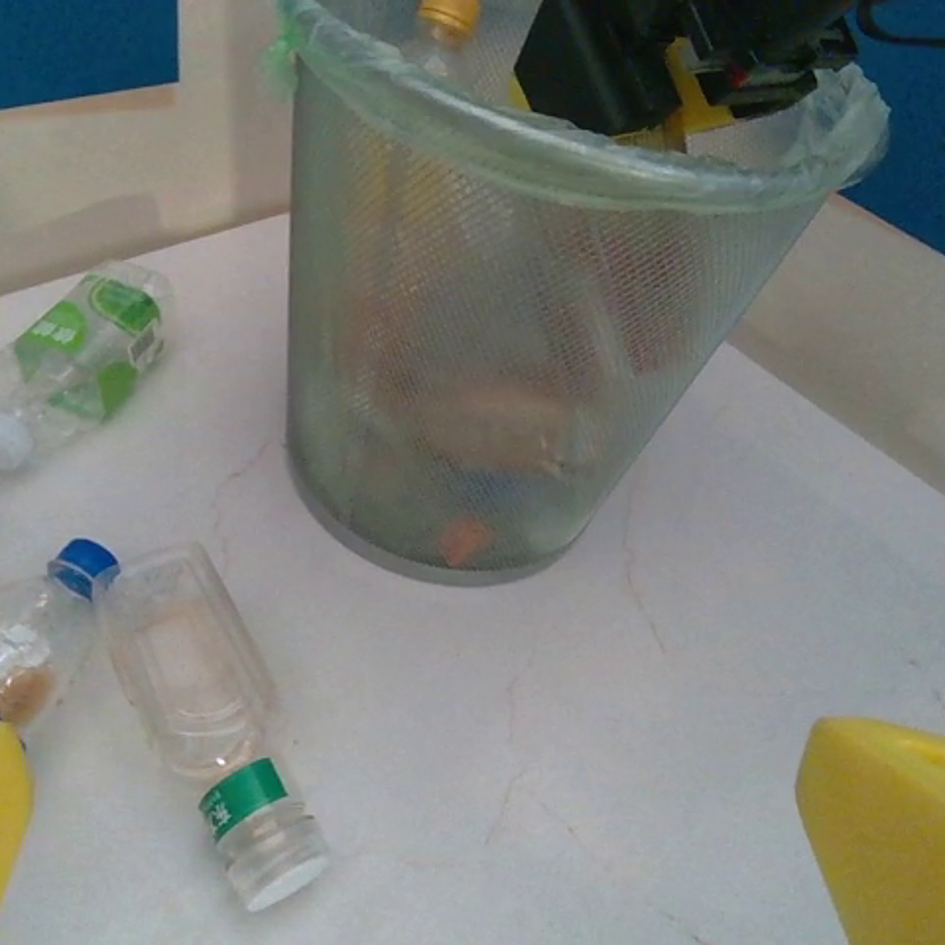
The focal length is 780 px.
If the robot visits the white-labelled bottle seen at (x=191, y=674) first and then the blue lemon Pepsi bottle seen at (x=20, y=640), which way does it travel between them, left or right? Format: JSON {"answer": "left"}
For the quickest grab of the blue lemon Pepsi bottle seen at (x=20, y=640), should the gripper parked at the left or right edge of the picture be used? Format: JSON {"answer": "left"}
If you walked around to the far side and faced the camera, would the white cap seen at (x=8, y=438) be on your right or left relative to the white-labelled bottle seen at (x=191, y=674)? Format: JSON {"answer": "right"}
